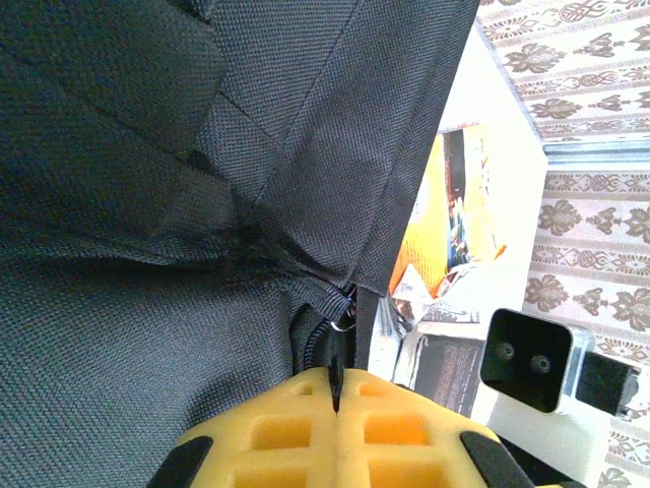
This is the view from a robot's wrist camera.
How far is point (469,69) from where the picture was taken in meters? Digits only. 0.417
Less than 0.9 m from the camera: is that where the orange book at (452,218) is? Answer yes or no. Yes
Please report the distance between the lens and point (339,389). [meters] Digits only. 0.079
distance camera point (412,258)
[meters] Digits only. 0.350
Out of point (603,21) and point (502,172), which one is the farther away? point (502,172)
